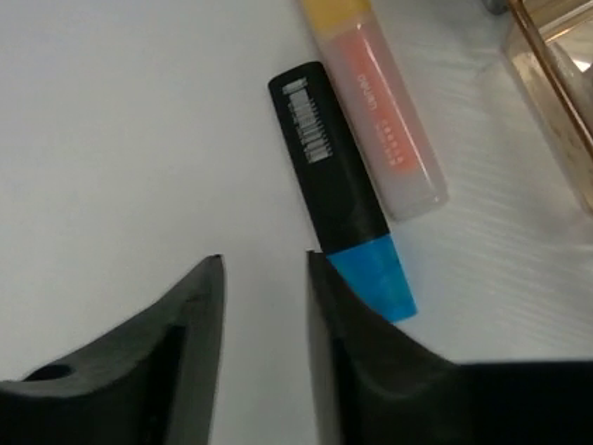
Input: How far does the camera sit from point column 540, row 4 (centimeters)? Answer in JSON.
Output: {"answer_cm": 17.4}
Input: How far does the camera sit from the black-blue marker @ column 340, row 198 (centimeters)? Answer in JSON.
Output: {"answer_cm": 21.0}
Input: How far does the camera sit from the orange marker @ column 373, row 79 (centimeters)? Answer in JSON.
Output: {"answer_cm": 20.2}
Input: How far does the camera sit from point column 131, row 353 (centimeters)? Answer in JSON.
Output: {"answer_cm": 8.2}
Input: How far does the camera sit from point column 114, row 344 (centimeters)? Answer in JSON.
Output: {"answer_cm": 8.6}
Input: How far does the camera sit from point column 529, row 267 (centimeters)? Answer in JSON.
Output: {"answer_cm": 20.8}
